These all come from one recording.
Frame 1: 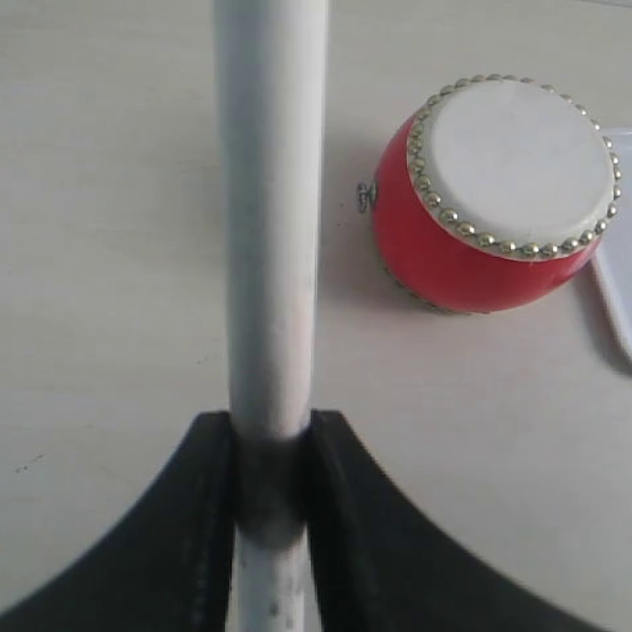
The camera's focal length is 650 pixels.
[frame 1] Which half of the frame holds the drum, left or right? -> right
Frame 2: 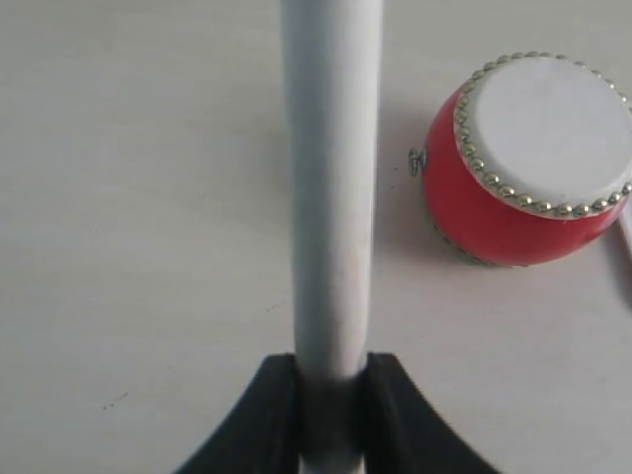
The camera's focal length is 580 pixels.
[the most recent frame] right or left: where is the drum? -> right
